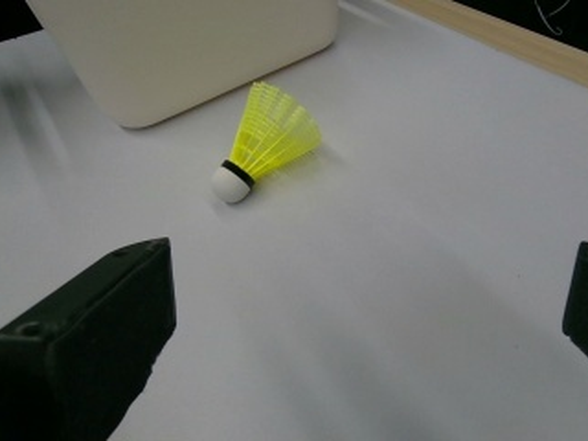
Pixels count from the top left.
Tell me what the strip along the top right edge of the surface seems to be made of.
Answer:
It seems to be made of light-coloured wood.
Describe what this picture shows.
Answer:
A yellow shuttlecock with a white tip and a black band lies on a pale surface beside a cream-coloured object, with dark gripper jaws at the left and right edges.
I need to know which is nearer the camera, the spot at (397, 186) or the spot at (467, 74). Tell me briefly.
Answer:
The spot at (397, 186), by the look of it.
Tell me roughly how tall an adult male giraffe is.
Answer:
An adult male giraffe is usually about 5 to 5.5 metres tall.
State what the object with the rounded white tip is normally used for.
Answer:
Playing badminton
